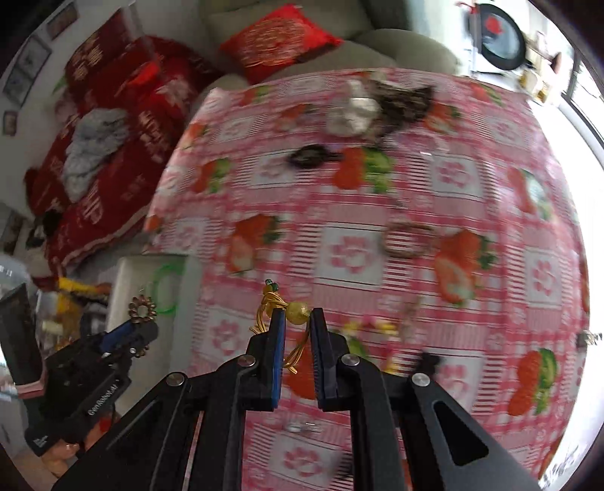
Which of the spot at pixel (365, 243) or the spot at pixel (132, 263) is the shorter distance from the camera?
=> The spot at pixel (365, 243).
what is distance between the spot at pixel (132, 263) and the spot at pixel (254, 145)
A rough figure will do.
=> 32 cm.
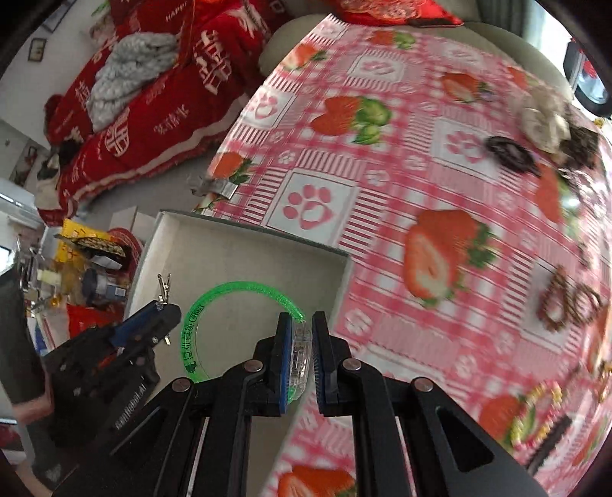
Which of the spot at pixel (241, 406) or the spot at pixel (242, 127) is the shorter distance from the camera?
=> The spot at pixel (241, 406).
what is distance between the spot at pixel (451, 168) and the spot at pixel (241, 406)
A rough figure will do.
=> 23 cm.
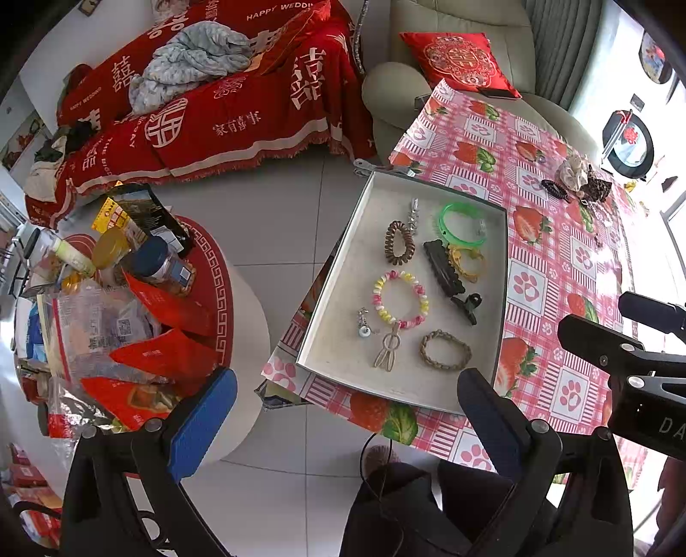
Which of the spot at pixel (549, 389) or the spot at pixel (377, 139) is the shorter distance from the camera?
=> The spot at pixel (549, 389).
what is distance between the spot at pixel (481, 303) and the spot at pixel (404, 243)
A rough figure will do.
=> 13 cm.
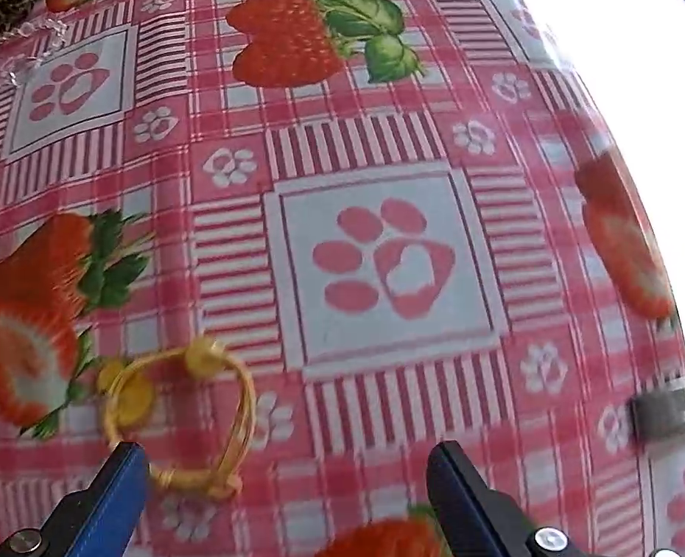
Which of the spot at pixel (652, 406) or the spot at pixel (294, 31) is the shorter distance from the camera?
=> The spot at pixel (652, 406).
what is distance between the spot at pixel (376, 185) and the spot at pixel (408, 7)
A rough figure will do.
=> 11 cm.
